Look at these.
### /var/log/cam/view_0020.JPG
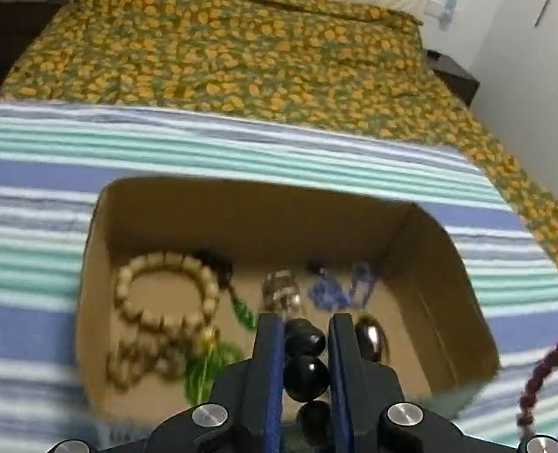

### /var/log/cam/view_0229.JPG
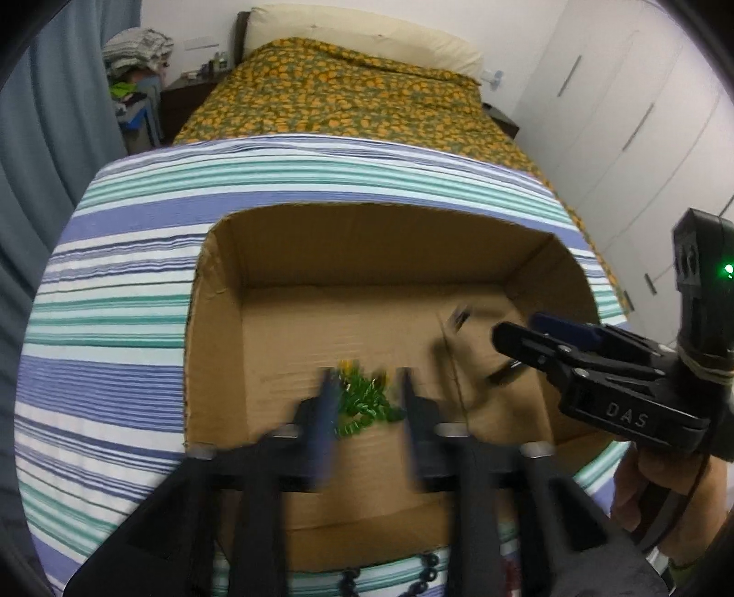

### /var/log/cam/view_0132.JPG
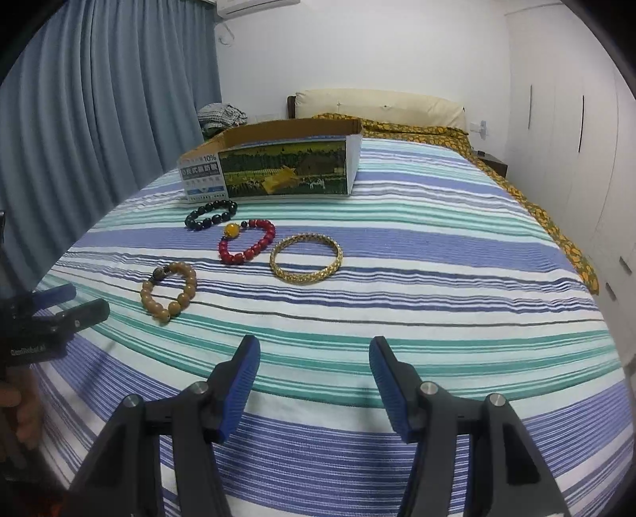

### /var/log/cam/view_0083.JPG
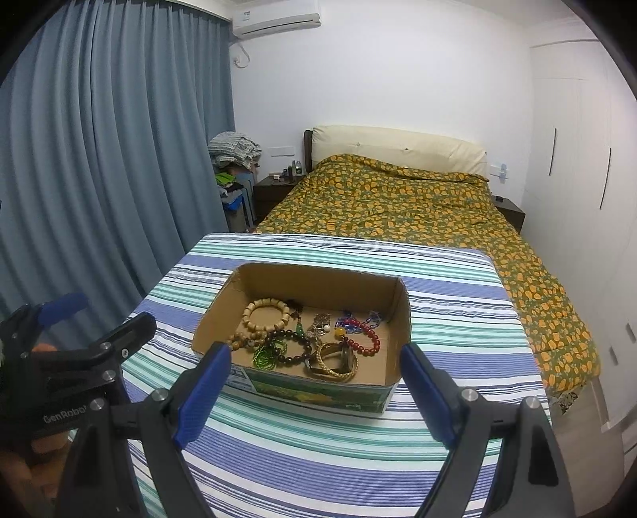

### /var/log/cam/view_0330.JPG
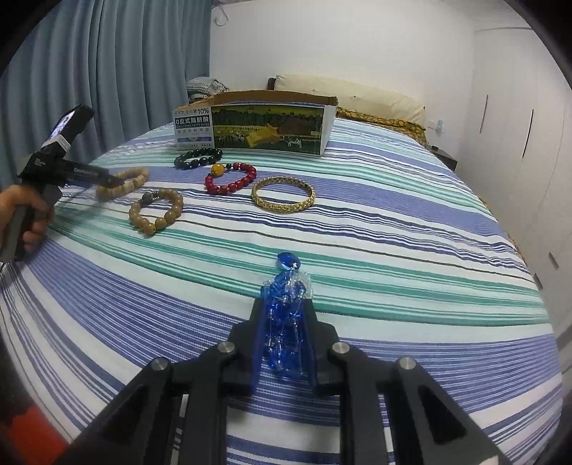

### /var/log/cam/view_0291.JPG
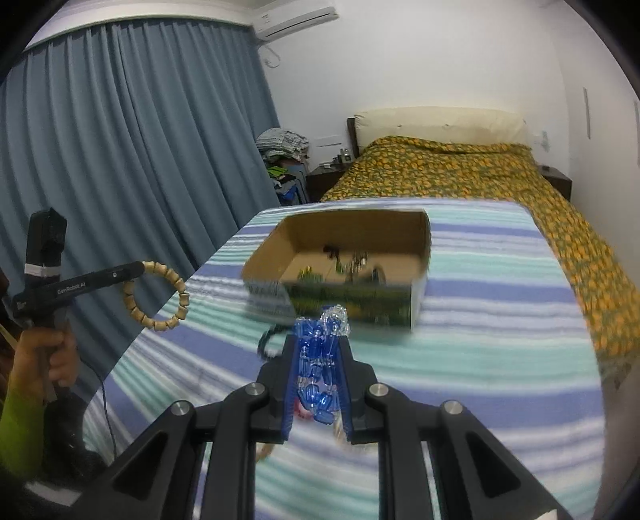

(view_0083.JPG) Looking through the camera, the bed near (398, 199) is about 67 inches away.
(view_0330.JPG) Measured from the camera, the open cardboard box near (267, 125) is 12 inches away.
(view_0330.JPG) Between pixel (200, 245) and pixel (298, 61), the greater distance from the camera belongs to pixel (298, 61).
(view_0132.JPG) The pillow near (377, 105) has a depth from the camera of 70 inches.
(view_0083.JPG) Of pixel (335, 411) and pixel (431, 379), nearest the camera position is pixel (431, 379).
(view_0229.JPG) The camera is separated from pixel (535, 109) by 67 inches.
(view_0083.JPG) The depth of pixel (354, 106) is 71 inches.
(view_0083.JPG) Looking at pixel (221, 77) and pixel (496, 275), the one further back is pixel (221, 77).
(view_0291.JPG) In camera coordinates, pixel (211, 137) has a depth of 59 inches.
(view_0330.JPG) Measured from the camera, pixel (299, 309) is 4 inches away.
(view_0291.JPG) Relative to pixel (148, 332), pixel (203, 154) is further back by 40 inches.
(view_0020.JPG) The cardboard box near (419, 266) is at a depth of 16 inches.
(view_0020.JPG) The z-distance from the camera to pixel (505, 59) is 93 inches.
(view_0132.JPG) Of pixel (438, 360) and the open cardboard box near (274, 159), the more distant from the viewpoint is the open cardboard box near (274, 159).
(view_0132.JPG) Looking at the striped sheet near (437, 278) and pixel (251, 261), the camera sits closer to the striped sheet near (437, 278).
